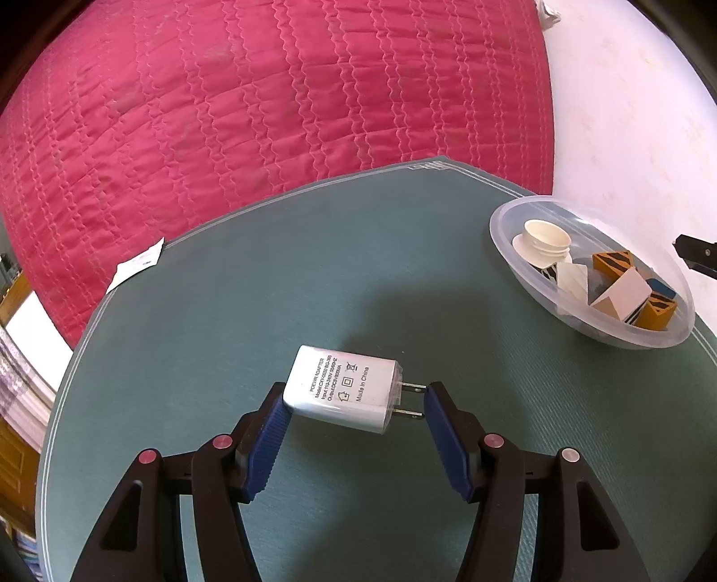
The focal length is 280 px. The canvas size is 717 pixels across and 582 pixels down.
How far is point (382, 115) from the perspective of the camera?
1.587ft

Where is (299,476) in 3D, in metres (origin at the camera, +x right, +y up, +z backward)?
(-0.033, -0.086, -0.126)

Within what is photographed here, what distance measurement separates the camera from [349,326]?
20.2cm

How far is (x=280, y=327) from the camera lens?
8.43 inches

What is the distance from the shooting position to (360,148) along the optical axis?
51.8 centimetres

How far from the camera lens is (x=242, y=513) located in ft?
0.36

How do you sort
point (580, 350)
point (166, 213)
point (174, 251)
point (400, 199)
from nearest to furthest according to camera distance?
point (580, 350) < point (400, 199) < point (174, 251) < point (166, 213)

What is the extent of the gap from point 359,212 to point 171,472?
352 mm

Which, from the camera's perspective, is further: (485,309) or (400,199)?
(400,199)

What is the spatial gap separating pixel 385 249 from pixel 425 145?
0.45 m

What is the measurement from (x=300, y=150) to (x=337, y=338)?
472mm

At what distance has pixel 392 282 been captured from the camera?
0.759ft

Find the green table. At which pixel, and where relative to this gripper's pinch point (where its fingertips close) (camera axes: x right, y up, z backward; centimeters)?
(251, 278), offset (-11.8, 7.4, -14.9)

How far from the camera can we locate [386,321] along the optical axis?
199 mm

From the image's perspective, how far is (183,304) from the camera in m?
0.27

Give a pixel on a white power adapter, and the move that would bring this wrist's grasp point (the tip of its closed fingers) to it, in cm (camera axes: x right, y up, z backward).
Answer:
[343, 394], offset (-0.7, 0.4, 2.7)

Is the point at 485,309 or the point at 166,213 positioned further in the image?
the point at 166,213

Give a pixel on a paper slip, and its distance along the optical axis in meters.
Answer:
[137, 267], 0.398 meters

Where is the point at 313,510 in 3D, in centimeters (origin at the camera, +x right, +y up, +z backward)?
(-2.4, -9.8, -11.1)

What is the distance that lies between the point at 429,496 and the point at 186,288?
0.34 metres

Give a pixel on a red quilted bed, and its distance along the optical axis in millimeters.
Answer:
(269,112), 417 millimeters
